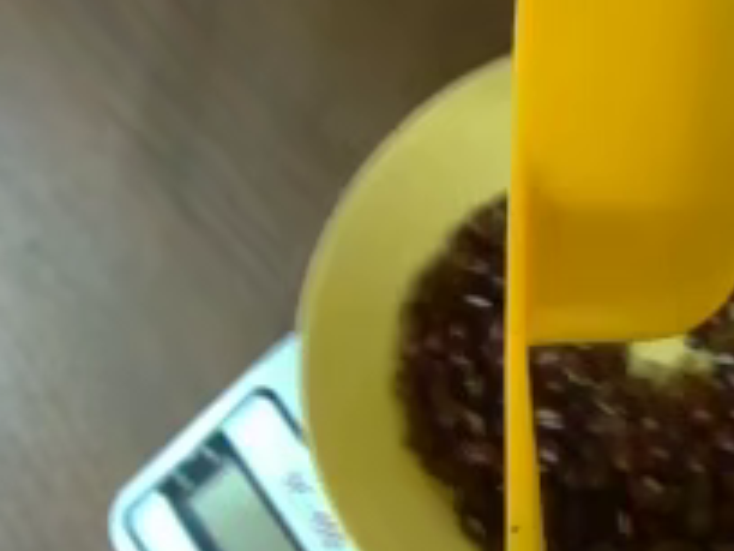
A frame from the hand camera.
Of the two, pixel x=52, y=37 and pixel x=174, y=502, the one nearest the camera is pixel x=174, y=502.
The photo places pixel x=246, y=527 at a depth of 300 mm.
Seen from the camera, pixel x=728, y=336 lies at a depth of 239 mm.
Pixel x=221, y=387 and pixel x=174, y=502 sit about 36 mm from each other.
